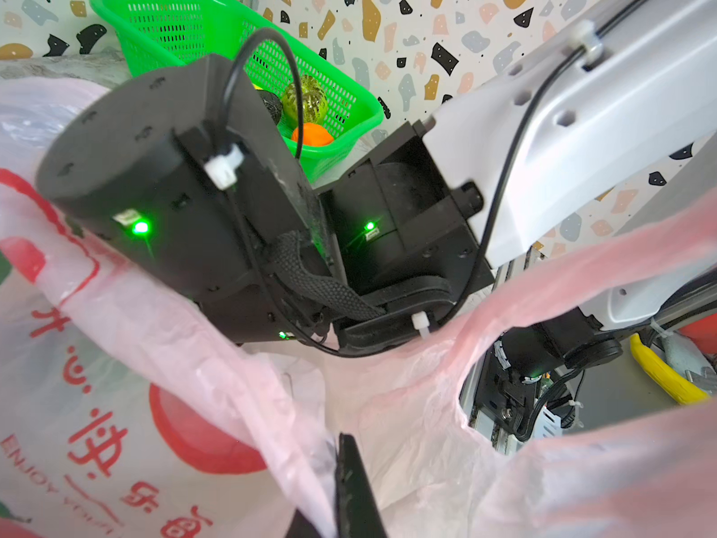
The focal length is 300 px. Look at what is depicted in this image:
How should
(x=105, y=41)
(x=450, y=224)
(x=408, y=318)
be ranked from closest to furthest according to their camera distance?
(x=450, y=224) < (x=408, y=318) < (x=105, y=41)

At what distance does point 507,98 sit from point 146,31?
1.867 feet

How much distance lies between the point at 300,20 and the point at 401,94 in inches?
10.34

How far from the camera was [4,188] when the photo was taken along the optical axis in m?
0.094

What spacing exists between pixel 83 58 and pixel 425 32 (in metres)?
0.553

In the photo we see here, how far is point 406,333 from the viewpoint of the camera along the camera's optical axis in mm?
138

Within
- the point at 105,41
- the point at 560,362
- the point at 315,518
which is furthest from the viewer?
the point at 105,41

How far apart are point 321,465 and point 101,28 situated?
2.328 ft

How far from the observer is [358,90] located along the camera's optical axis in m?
0.524

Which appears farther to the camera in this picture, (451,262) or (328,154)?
(328,154)

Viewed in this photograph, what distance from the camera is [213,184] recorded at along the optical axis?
80mm

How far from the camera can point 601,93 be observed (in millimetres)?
101

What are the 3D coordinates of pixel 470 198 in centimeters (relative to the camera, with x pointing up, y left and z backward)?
(2.3, -4.0, -11.3)

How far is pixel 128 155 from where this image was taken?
0.071 m

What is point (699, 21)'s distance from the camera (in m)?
0.095

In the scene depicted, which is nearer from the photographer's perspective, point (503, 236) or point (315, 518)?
point (315, 518)

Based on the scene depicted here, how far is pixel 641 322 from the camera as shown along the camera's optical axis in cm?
30.9

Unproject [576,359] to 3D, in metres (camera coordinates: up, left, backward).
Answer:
(-0.095, -0.242, -0.346)

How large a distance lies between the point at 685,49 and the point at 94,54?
671mm

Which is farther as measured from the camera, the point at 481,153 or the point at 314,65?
the point at 314,65

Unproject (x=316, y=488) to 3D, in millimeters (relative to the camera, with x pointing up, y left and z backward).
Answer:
(-47, 10, -66)

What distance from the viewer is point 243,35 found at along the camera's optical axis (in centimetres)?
55.2

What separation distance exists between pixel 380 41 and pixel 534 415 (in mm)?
639
